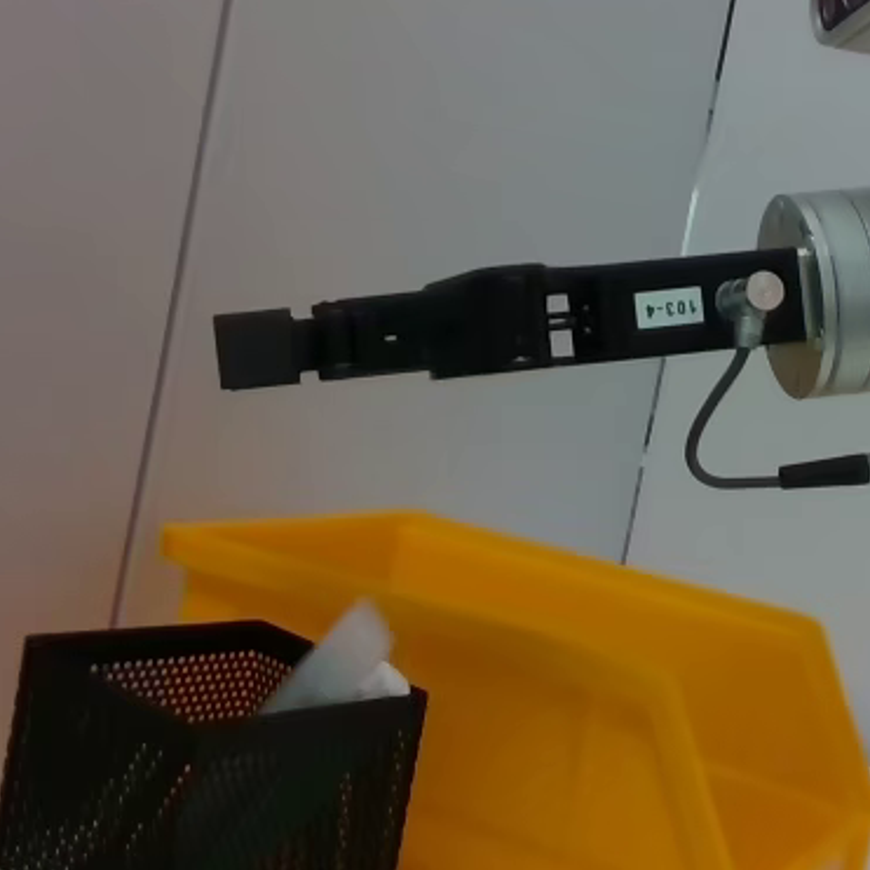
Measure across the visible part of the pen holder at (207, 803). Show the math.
Actual size ≈ 9.8 cm
Edge pixels: (3, 776), (413, 776)
Apparent size = 413 - 3 = 410 px
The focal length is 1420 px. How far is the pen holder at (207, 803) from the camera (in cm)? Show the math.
Distance from the camera = focal length × actual size / apparent size = 1420 × 9.8 / 410 = 33.9 cm
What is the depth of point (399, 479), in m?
0.656
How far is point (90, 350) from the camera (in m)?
0.485
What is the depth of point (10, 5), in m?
0.435
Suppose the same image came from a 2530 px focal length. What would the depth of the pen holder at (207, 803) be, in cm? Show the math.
Distance from the camera = focal length × actual size / apparent size = 2530 × 9.8 / 410 = 60.5 cm
